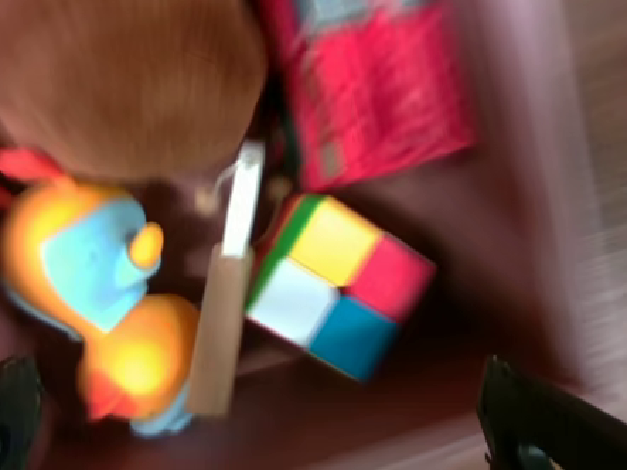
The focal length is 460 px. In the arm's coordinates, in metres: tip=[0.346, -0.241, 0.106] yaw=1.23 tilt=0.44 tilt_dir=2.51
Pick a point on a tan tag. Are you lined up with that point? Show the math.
Tan tag: pixel (222, 314)
Going straight down, the gripper lands at: (233, 308)
Gap right in the image ≈ -0.003 m
Gap up in the image ≈ -0.002 m
Image right, in the arm's axes = (cos(yaw), sin(yaw)) = (cos(1.23), sin(1.23)) = (0.334, 0.942)
Image up, in the arm's axes = (-sin(yaw), cos(yaw)) = (-0.942, 0.334)
Move = gap right × image right + gap up × image up = -0.003 × (0.334, 0.942) + (-0.002) × (-0.942, 0.334) = (0.001, -0.003) m
New position = tip + move = (0.346, -0.241) + (0.001, -0.003) = (0.347, -0.244) m
Distance to move = √(0.001² + (-0.003)²) = 0.003 m
Lined up (within 0.02 m)? 0.003 < 0.02, so yes
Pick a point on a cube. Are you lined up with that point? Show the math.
Cube: pixel (338, 285)
Going straight down, the gripper lands at: (233, 308)
Gap right in the image ≈ 0.037 m
Gap up in the image ≈ 0.008 m
Image right, in the arm's axes = (cos(yaw), sin(yaw)) = (cos(1.23), sin(1.23)) = (0.334, 0.942)
Image up, in the arm's axes = (-sin(yaw), cos(yaw)) = (-0.942, 0.334)
Move = gap right × image right + gap up × image up = 0.037 × (0.334, 0.942) + 0.008 × (-0.942, 0.334) = (0.005, 0.038) m
New position = tip + move = (0.346, -0.241) + (0.005, 0.038) = (0.351, -0.203) m
Distance to move = √(0.005² + 0.038²) = 0.038 m
Lined up (within 0.02 m)? 0.038 ≥ 0.02, so no
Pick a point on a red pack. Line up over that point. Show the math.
Red pack: pixel (374, 65)
Going straight down, the gripper lands at: (233, 308)
Gap right in the image ≈ 0.040 m
Gap up in the image ≈ 0.078 m
Image right, in the arm's axes = (cos(yaw), sin(yaw)) = (cos(1.23), sin(1.23)) = (0.334, 0.942)
Image up, in the arm's axes = (-sin(yaw), cos(yaw)) = (-0.942, 0.334)
Move = gap right × image right + gap up × image up = 0.040 × (0.334, 0.942) + 0.078 × (-0.942, 0.334) = (-0.060, 0.064) m
New position = tip + move = (0.346, -0.241) + (-0.060, 0.064) = (0.286, -0.177) m
Distance to move = √((-0.060)² + 0.064²) = 0.088 m
Lined up before moving (within 0.02 m)? 0.088 ≥ 0.02, so no
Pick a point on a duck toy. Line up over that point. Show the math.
Duck toy: pixel (84, 279)
Going straight down, the gripper lands at: (233, 308)
Gap right in the image ≈ -0.049 m
Gap up in the image ≈ 0.011 m
Image right, in the arm's axes = (cos(yaw), sin(yaw)) = (cos(1.23), sin(1.23)) = (0.334, 0.942)
Image up, in the arm's axes = (-sin(yaw), cos(yaw)) = (-0.942, 0.334)
Move = gap right × image right + gap up × image up = -0.049 × (0.334, 0.942) + 0.011 × (-0.942, 0.334) = (-0.027, -0.042) m
New position = tip + move = (0.346, -0.241) + (-0.027, -0.042) = (0.319, -0.283) m
Distance to move = √((-0.027)² + (-0.042)²) = 0.050 m
Lined up before moving (within 0.02 m)? 0.050 ≥ 0.02, so no
